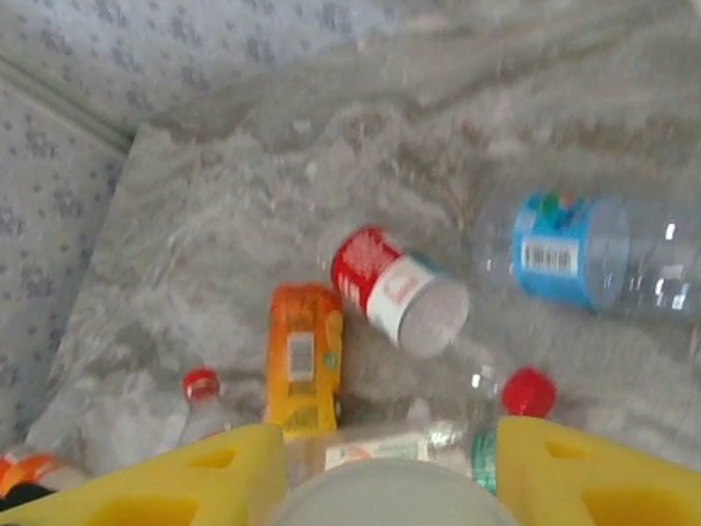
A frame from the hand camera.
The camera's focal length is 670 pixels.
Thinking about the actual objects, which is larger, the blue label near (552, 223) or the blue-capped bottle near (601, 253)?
blue-capped bottle

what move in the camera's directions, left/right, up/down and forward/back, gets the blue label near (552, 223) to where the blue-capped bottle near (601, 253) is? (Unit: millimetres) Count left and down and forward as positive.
(-24, 17, -17)

